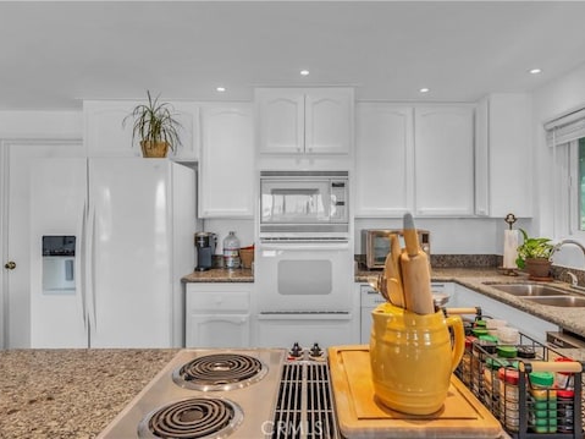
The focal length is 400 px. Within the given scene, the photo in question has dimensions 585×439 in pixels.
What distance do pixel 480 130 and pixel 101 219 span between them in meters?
2.80

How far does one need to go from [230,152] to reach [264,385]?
2.45 meters

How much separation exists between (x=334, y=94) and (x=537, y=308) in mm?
1841

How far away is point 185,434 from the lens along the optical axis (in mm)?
693

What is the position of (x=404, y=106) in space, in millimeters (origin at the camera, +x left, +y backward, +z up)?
(-897, -3141, 894)

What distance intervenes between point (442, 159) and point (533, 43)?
3.75ft

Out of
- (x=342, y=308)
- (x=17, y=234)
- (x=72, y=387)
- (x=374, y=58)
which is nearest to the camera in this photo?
(x=72, y=387)

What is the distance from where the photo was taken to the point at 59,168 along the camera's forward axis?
8.73 ft

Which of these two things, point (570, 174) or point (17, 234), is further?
point (17, 234)

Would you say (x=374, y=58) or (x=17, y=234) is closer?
(x=374, y=58)

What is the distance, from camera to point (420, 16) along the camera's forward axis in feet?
6.01

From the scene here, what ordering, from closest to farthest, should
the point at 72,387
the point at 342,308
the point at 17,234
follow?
the point at 72,387 < the point at 342,308 < the point at 17,234

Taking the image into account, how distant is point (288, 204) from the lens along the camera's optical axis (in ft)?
9.37

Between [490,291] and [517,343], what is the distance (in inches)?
61.3

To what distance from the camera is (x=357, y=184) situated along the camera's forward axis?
316cm

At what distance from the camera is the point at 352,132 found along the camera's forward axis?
2820mm

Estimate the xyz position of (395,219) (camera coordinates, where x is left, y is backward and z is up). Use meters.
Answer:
(-0.86, -3.31, 0.00)

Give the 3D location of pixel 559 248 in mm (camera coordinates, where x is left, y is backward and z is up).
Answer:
(-1763, -2556, -193)

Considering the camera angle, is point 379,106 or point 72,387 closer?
point 72,387

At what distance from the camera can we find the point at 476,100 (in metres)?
3.08

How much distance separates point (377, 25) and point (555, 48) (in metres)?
1.05

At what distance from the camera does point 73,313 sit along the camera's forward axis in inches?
104

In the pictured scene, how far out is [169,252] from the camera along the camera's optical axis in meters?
2.67
